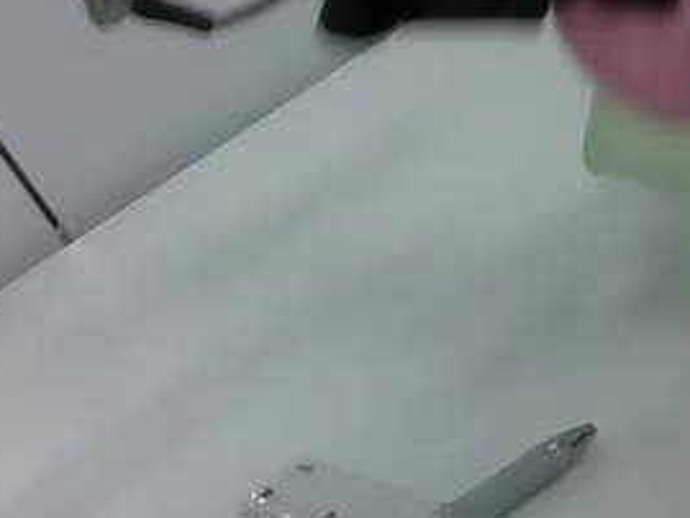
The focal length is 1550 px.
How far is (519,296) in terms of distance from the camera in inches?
22.42

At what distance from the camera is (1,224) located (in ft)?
2.82

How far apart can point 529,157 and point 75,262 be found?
28.1 cm

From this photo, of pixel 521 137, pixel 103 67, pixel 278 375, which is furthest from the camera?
pixel 103 67

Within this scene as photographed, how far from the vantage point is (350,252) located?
67.9 centimetres

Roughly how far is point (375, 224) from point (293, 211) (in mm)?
74

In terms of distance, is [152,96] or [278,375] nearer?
[278,375]

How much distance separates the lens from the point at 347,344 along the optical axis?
0.60 m

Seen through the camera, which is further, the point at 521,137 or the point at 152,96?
the point at 152,96

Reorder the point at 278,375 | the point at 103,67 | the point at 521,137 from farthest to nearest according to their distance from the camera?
1. the point at 103,67
2. the point at 521,137
3. the point at 278,375

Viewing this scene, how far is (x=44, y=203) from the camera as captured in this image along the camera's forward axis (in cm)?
86.8

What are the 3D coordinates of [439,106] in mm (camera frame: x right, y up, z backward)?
(47, 76, -773)

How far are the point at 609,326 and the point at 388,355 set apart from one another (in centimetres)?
9.6

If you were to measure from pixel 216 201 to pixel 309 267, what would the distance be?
0.470ft

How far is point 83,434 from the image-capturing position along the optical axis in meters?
0.66

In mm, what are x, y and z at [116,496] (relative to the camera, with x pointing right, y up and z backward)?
(-84, -88, -597)

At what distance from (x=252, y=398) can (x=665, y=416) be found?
19.6 centimetres

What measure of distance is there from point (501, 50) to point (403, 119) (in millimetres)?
65

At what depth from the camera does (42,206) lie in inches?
34.15

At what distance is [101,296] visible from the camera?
77.9 centimetres

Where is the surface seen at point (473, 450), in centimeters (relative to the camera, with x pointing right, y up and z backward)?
(4.1, -6.2, -50.0)

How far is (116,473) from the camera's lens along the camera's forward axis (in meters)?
0.61
